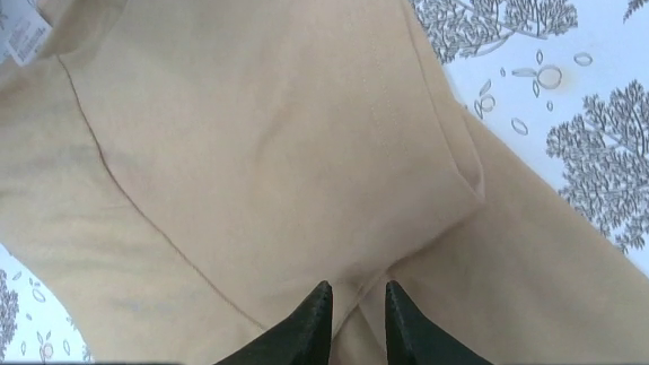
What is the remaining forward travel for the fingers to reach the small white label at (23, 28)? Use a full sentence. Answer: In the gripper's forward direction, the gap from the tips to the small white label at (23, 28) measures 0.186 meters.
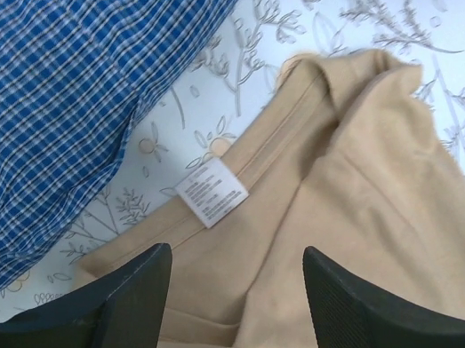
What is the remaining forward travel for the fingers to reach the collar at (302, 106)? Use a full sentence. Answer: In the gripper's forward direction, the gap from the tips to the collar at (302, 106) measures 0.101 meters.
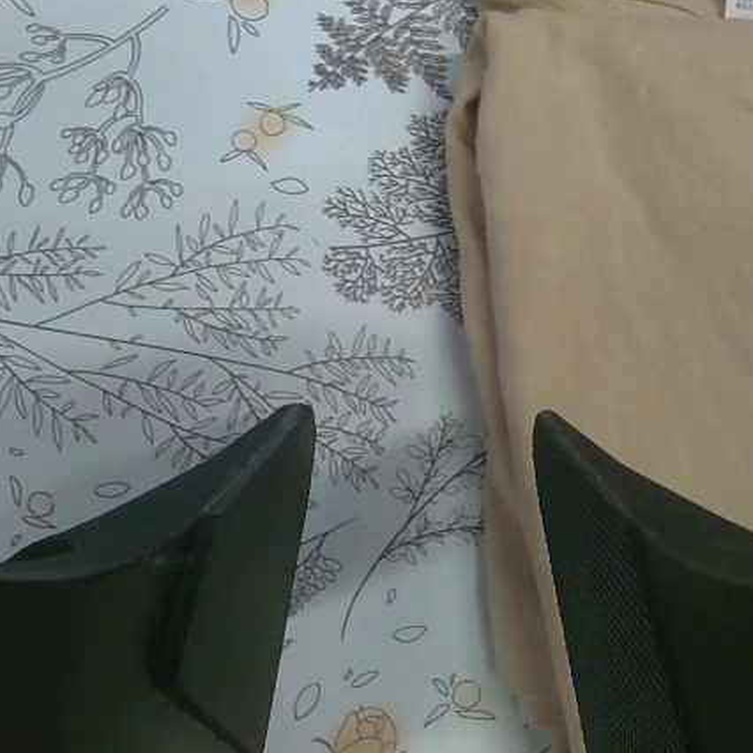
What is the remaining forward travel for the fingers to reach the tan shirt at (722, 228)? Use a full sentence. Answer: In the gripper's forward direction, the gap from the tips to the tan shirt at (722, 228) measures 0.060 meters.
